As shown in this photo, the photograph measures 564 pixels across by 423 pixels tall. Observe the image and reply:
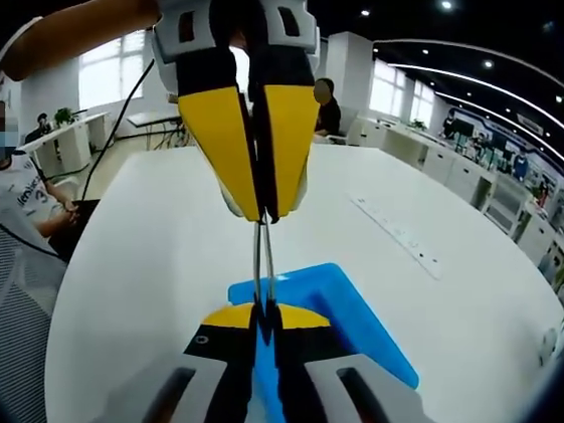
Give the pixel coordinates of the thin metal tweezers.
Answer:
(256,261)

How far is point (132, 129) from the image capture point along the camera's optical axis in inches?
132.91

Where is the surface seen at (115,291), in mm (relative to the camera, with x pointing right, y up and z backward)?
(-208, -103, -193)

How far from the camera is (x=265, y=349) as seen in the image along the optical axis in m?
0.179

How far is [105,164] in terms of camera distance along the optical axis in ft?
7.730

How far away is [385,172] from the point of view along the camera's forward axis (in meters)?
0.706

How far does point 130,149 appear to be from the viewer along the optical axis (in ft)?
9.691

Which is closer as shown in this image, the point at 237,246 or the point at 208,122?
the point at 208,122

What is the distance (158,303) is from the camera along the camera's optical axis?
7.88 inches

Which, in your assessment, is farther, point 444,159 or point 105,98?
point 105,98

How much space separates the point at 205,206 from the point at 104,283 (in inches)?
9.27

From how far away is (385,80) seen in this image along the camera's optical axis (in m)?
4.164

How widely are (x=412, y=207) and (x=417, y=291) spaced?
0.306m

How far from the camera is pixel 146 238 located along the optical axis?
0.286 meters

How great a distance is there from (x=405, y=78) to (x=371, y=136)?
3307 millimetres

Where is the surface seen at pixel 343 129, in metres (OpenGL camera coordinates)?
(0.691, 0.910, -2.174)

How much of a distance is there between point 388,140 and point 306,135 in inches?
126.35

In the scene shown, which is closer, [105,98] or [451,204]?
[451,204]
